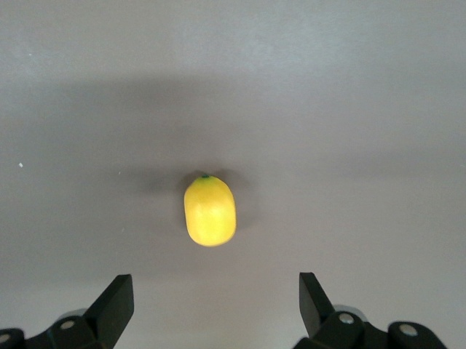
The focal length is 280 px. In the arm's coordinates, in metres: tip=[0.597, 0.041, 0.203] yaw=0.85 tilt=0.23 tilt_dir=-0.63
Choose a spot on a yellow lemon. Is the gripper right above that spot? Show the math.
Yellow lemon: at (209, 201)
Where the gripper would land: (221, 168)
Offset right in the image ≈ -0.013 m
Offset up in the image ≈ -0.022 m
Image right, in the arm's axes = (cos(yaw), sin(yaw)) = (cos(0.85), sin(0.85)) = (0.660, 0.751)
Image up, in the arm's axes = (-sin(yaw), cos(yaw)) = (-0.751, 0.660)
Move = offset right × image right + offset up × image up = -0.013 × (0.660, 0.751) + (-0.022) × (-0.751, 0.660) = (0.008, -0.024) m
New position = tip + move = (0.597, 0.041) + (0.008, -0.024) = (0.605, 0.017) m
Distance to move = √(0.008² + (-0.024)²) = 0.025 m
Lined up (within 0.02 m)? 0.025 ≥ 0.02, so no
